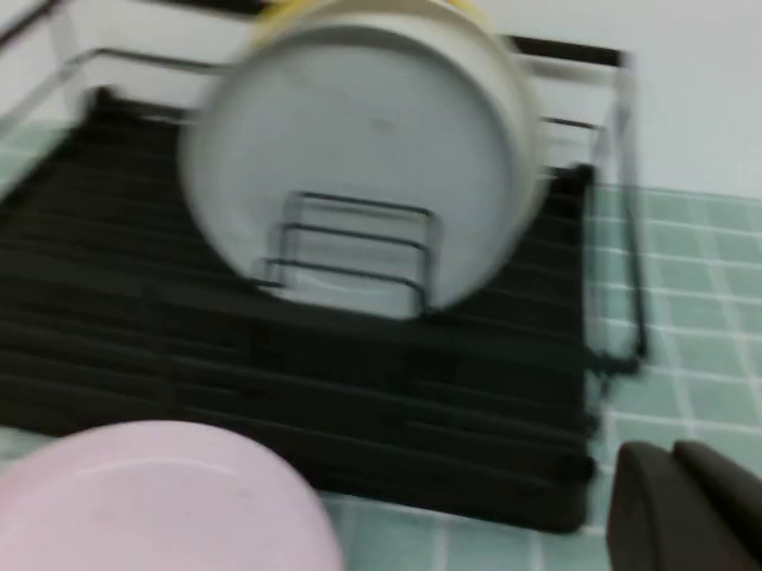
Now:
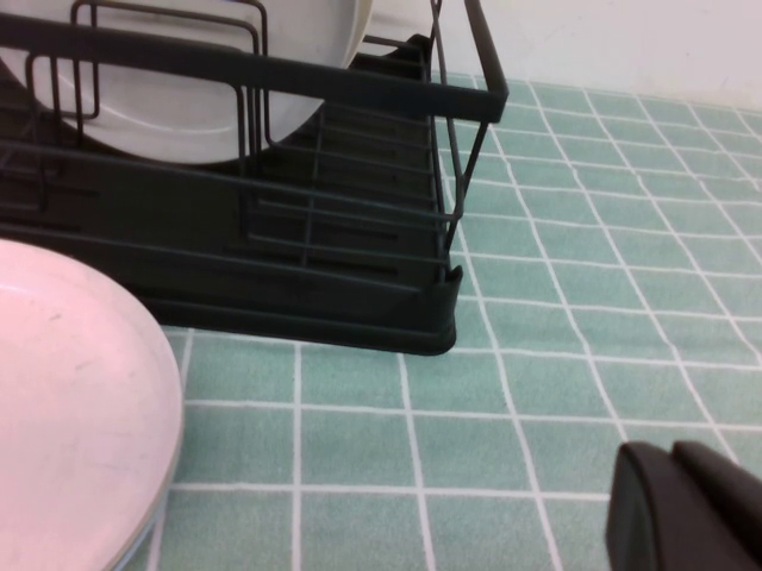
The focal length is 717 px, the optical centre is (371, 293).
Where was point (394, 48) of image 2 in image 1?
[552, 173]
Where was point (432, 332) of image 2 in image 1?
[565, 519]
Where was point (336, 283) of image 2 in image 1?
[477, 466]
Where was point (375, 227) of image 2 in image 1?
[517, 399]
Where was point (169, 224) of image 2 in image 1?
[337, 394]
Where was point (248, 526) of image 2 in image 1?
out of view
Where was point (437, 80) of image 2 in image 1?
[594, 202]
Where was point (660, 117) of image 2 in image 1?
out of view
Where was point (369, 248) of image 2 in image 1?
[510, 423]
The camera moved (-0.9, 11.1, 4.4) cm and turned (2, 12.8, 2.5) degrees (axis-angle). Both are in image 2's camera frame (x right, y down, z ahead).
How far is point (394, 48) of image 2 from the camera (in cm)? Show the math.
Same point in image 1: (552, 173)
Lens distortion: small
Without the rotation = (552, 173) rotated by (-2, -12.8, -2.5) degrees = (383, 198)
Disparity in y = 198 - 48 = 150 px
Pixels from centre = 198 - 293 = -95 px
Depth = (focal length * move down - pixels from centre * move ahead) / disparity = (717 * 11.1 - (-95) * 4.4) / 150 = (7958.7 - (-418)) / 150 = 8376.7 / 150 = 55.8 cm
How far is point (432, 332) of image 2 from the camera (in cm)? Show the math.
Same point in image 1: (565, 519)
Lens distortion: small
Without the rotation = (565, 519) rotated by (-2, -12.8, -2.5) degrees = (411, 533)
Disparity in y = 533 - 332 = 201 px
Pixels from centre = 533 - 293 = 240 px
Depth = (focal length * move down - pixels from centre * move ahead) / disparity = (717 * 11.1 - 240 * 4.4) / 201 = (7958.7 - 1056) / 201 = 6902.7 / 201 = 34.3 cm
